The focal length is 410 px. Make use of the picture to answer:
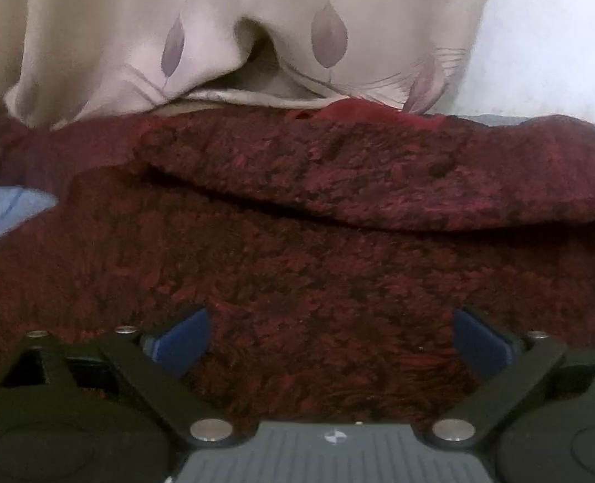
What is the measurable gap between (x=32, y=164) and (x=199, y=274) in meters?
0.312

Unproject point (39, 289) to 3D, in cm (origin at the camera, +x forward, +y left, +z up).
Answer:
(21.3, 15.6, -3.1)

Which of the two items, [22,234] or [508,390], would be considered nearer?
[508,390]

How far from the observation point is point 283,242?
0.783 feet

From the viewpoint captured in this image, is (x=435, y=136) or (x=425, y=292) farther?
(x=435, y=136)

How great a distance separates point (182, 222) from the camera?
0.857ft

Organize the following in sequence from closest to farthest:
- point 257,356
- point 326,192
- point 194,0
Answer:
point 257,356
point 326,192
point 194,0

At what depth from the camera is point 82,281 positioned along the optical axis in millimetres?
219

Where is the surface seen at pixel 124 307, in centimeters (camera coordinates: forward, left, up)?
(20.0, 9.0, -3.5)

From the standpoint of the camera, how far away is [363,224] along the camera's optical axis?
245 mm

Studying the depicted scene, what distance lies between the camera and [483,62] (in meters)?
0.418

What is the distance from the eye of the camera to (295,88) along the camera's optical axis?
0.495m

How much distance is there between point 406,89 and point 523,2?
18.0 centimetres

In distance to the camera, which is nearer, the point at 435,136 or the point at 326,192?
the point at 326,192

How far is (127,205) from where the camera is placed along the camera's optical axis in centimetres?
28.1

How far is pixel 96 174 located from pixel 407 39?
1.192 feet

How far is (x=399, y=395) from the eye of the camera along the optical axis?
0.148 meters

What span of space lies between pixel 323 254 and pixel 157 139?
0.562 ft

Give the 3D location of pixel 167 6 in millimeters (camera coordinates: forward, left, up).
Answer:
(505, 194, 331)

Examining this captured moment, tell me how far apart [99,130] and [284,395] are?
0.383 meters

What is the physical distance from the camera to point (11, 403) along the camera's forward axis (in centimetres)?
5.6

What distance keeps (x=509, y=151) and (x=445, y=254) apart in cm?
12.5

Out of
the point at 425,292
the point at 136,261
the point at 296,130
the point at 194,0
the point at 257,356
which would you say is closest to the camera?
the point at 257,356
